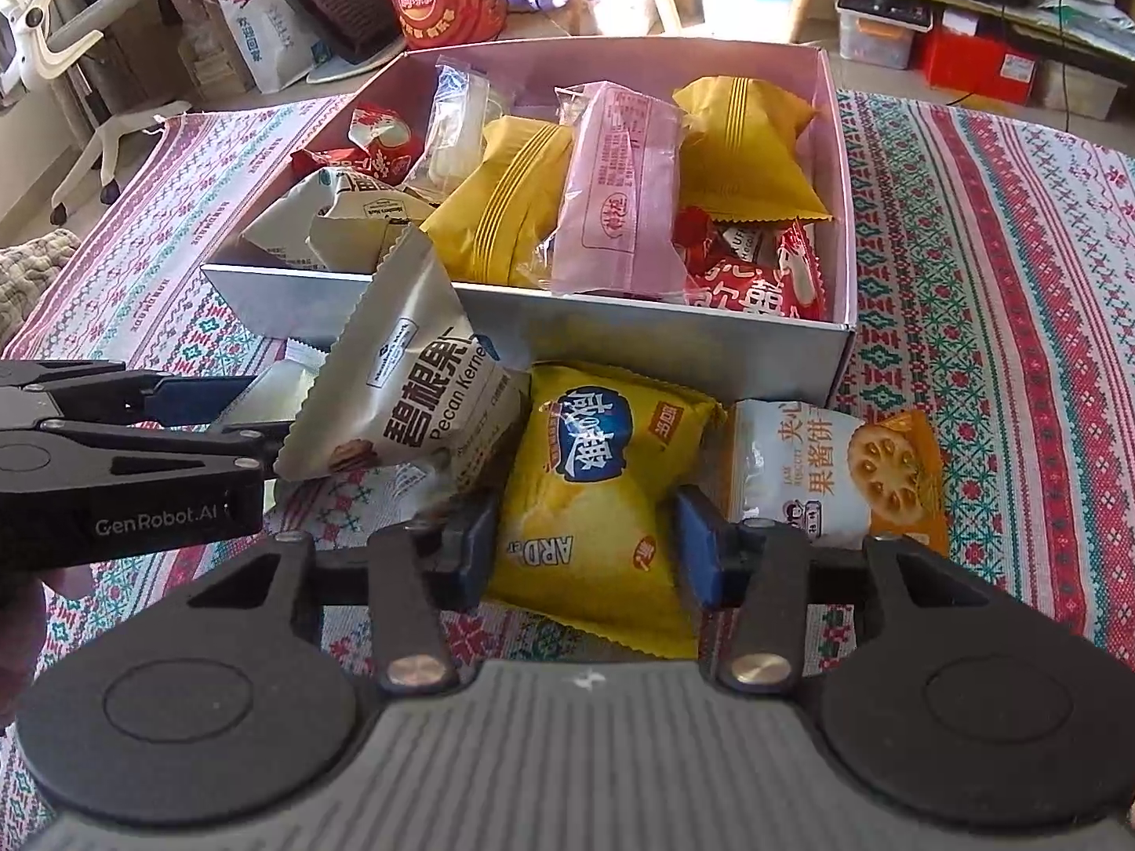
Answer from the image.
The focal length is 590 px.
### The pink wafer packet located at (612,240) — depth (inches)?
6.5 inches

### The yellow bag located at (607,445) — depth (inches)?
5.8 inches

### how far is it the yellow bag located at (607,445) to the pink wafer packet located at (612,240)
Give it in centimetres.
5.9 centimetres

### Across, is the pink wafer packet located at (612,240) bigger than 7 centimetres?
no

